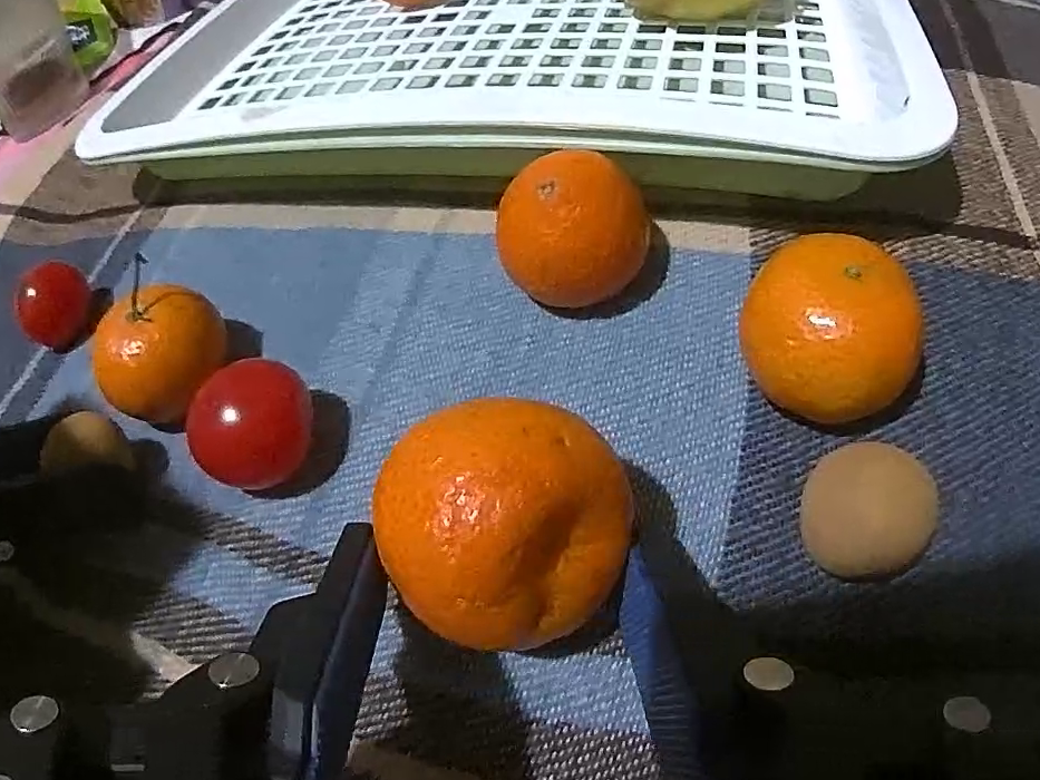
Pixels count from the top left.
(1) If the brown kiwi near [84, 444] were knocked directly away from the large orange near [505, 525], would it slide toward the left or right edge of the picture?
Solution: left
(2) If the image were spun a whole turn in its own plane, would the large orange near [505, 525] lie to the left or right of the brown kiwi near [84, 444]?
Solution: right
(3) Which of the brown kiwi near [84, 444] or the large orange near [505, 525] could a straight wire from the camera reach only using the longer length?
Solution: the brown kiwi
